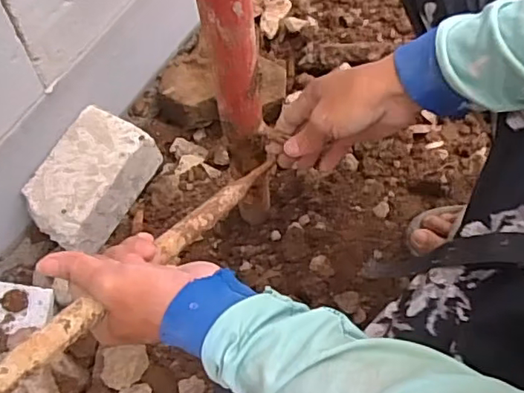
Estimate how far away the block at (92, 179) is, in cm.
78.1
